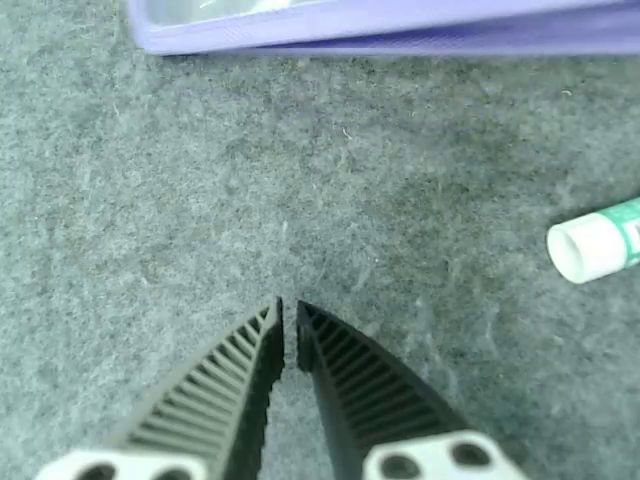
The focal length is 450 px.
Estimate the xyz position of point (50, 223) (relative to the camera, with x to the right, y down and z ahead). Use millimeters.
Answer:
(-103, -7, 175)

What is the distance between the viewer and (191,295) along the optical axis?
16.3 centimetres

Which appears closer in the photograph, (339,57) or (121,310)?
(121,310)

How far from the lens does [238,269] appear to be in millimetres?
164

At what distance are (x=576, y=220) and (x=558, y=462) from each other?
0.249ft

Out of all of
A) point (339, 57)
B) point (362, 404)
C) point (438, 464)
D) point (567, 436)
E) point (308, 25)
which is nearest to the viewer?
point (438, 464)

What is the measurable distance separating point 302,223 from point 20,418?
0.392 feet

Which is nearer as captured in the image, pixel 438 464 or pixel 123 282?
pixel 438 464

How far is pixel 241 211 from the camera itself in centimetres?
17.0

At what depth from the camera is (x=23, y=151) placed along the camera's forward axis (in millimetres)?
185

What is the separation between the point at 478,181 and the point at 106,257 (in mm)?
141

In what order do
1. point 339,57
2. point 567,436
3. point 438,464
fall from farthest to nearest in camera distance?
point 339,57 → point 567,436 → point 438,464

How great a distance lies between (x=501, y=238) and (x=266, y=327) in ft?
0.298

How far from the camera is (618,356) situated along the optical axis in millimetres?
145

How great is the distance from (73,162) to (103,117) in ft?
0.072

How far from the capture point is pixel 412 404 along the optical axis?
0.089 m

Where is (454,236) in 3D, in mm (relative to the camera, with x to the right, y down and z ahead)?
(49, -1, 161)

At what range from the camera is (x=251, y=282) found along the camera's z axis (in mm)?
163

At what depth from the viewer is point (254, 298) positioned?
0.161m

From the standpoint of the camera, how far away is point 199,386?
0.321 ft

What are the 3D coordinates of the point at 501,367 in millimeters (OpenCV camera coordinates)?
(60, 41, 147)

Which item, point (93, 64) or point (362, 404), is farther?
point (93, 64)

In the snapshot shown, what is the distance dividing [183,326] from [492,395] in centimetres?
10.7
